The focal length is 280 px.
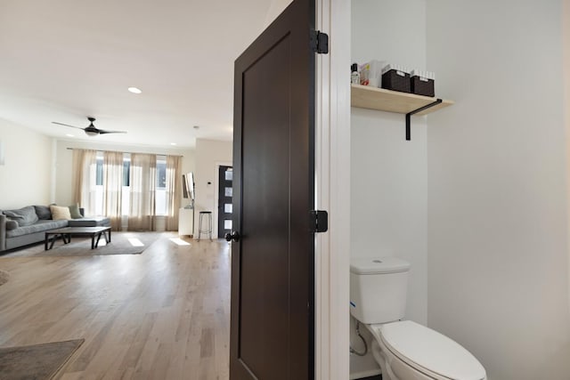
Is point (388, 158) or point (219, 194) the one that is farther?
point (219, 194)

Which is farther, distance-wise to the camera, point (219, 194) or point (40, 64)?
point (219, 194)

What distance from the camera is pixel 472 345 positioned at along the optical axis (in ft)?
5.16

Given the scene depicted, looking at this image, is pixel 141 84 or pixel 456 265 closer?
pixel 456 265

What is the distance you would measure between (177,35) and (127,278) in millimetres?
3002

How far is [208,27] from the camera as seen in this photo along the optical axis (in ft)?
8.34

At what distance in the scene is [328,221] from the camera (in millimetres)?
1055

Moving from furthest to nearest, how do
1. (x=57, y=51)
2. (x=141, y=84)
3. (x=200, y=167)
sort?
(x=200, y=167)
(x=141, y=84)
(x=57, y=51)

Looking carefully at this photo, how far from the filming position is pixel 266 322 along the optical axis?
1.30 meters

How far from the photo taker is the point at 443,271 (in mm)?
1768

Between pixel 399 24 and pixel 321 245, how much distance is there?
1.64 m

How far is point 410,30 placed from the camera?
73.4 inches

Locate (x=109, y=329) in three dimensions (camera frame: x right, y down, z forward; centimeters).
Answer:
(-141, 113, 223)

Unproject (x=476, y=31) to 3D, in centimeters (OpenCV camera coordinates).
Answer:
(109, -90, 158)

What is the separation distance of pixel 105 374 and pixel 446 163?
247cm

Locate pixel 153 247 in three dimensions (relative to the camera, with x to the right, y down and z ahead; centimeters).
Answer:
(-277, 122, 585)

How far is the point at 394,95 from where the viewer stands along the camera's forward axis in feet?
5.03

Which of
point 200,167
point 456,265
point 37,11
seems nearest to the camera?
point 456,265

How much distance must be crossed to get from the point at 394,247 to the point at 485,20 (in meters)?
1.39

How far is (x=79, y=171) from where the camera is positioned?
7.80 meters

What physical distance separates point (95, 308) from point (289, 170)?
8.73 feet

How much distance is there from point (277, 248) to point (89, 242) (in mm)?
6682

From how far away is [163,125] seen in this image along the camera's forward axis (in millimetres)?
6051
